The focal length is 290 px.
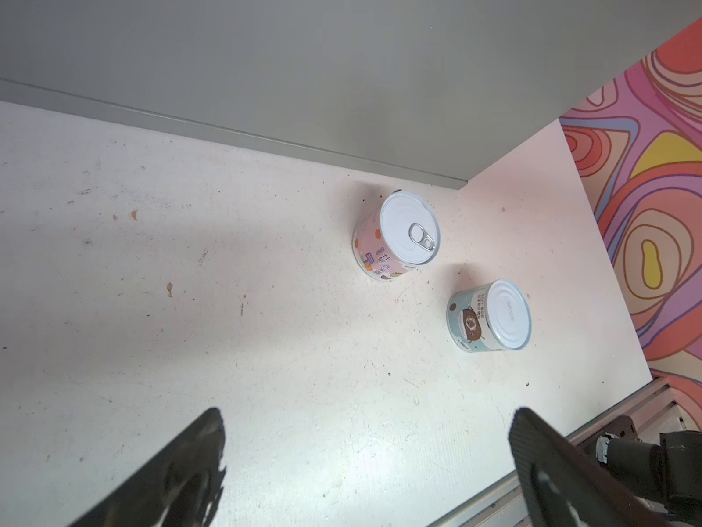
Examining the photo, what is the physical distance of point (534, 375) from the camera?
0.401 metres

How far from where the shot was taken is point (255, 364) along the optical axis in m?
0.259

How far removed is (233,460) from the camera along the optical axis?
23.5 cm

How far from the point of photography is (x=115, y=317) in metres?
0.229

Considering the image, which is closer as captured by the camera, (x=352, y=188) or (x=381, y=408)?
(x=381, y=408)

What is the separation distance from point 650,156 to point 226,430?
859 millimetres

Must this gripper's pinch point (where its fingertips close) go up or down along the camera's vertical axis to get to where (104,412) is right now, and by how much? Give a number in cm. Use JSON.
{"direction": "down", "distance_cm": 4.5}

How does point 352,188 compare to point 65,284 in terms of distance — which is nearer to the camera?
point 65,284

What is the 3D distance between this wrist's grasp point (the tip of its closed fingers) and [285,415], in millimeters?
188

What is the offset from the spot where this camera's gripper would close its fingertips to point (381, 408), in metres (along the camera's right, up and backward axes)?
(0.027, -0.086, -0.201)

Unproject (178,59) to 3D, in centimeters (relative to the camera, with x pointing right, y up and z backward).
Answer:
(-12.2, 13.6, -21.5)

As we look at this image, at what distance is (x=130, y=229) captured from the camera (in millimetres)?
247

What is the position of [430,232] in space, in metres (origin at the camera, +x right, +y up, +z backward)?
(0.085, 0.030, -0.304)

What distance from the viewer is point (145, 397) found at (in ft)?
0.734

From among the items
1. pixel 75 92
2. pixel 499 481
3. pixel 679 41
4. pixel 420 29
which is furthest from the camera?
pixel 679 41

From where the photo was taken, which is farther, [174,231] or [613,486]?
[174,231]

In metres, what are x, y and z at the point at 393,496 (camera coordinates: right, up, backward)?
(0.041, -0.203, -0.278)

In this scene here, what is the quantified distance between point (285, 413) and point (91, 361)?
0.143 meters

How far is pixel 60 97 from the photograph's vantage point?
0.781ft

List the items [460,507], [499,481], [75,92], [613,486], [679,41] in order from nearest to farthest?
[613,486] < [75,92] < [460,507] < [499,481] < [679,41]

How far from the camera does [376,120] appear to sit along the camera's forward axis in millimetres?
286

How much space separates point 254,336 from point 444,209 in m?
0.295

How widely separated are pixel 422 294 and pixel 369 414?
140 mm

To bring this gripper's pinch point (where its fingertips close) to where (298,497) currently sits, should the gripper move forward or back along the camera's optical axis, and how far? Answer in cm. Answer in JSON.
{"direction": "forward", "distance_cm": 15.1}

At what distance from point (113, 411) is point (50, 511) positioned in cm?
5.3

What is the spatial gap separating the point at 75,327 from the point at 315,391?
182 millimetres

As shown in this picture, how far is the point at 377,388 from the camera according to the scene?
29.9 centimetres
